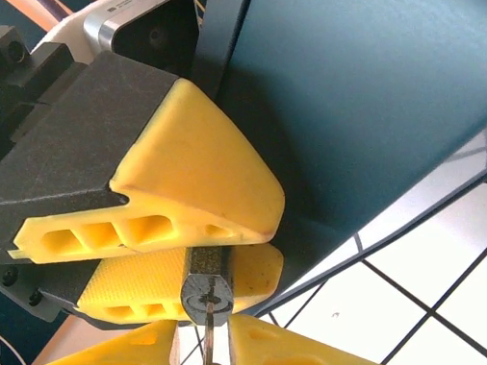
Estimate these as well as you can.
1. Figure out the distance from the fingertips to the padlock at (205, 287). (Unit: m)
Estimated at 0.013 m.
